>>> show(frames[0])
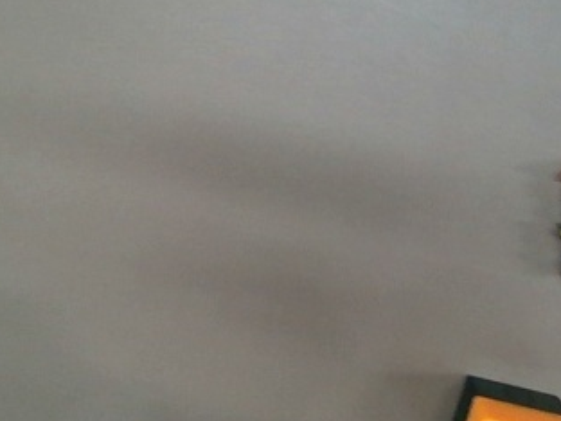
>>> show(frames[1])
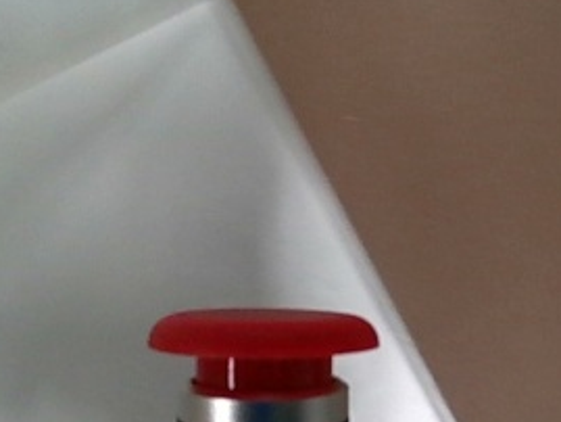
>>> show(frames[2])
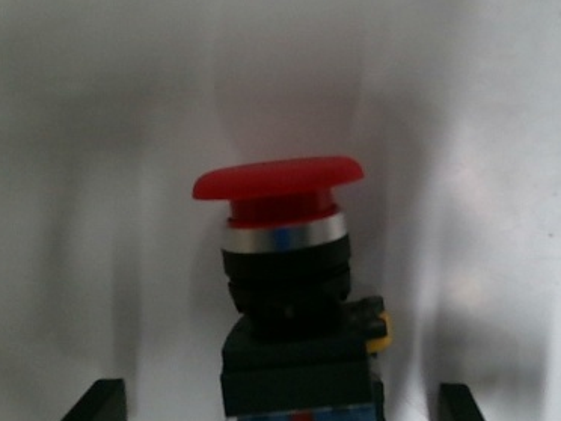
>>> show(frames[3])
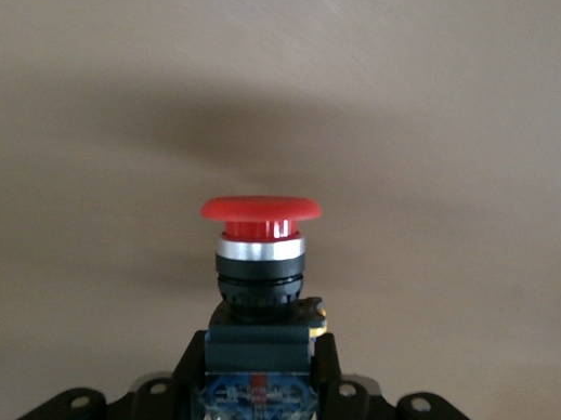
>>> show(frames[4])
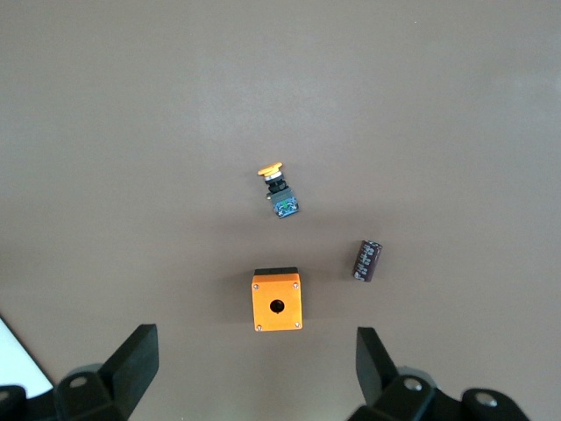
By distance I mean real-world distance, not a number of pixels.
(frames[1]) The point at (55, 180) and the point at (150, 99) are 35 millimeters apart.
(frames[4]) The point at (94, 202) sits 540 millimeters from the camera.
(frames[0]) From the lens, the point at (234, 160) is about 480 millimeters away.
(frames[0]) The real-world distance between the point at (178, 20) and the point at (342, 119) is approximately 127 millimeters.
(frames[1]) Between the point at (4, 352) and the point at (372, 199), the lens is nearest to the point at (4, 352).
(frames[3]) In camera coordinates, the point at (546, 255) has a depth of 267 millimeters.
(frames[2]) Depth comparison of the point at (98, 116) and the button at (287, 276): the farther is the point at (98, 116).
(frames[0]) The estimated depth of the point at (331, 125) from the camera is 470 millimeters.
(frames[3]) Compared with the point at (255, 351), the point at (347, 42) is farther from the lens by 93 millimeters.
